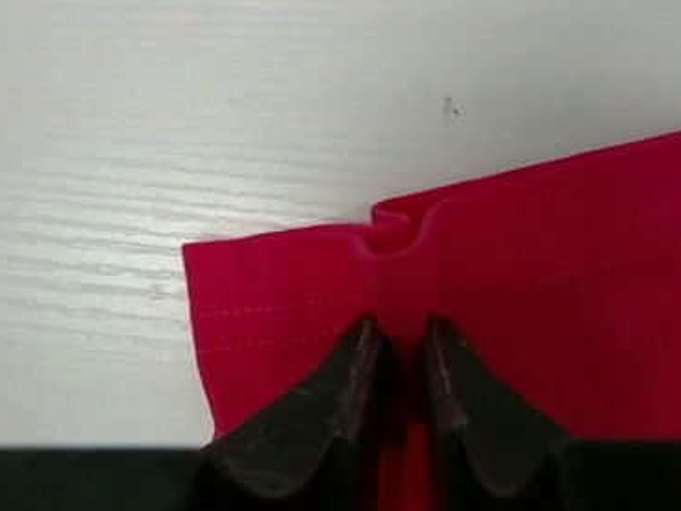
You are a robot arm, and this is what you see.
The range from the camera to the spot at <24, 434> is 16.1cm.
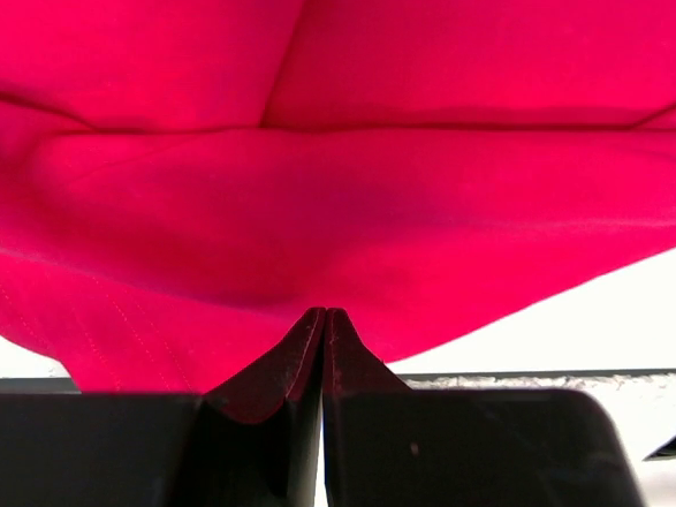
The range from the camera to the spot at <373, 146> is 14.8cm.
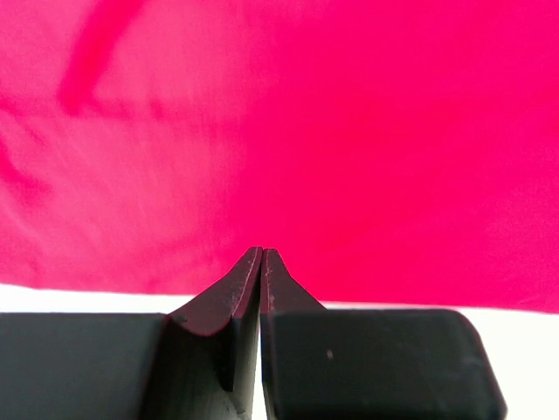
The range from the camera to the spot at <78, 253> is 26.4cm.
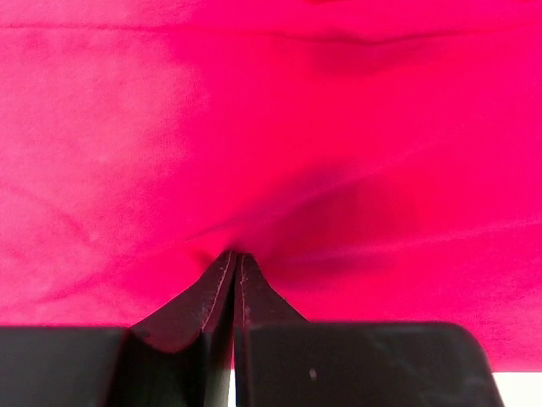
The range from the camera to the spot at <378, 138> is 13.3cm.
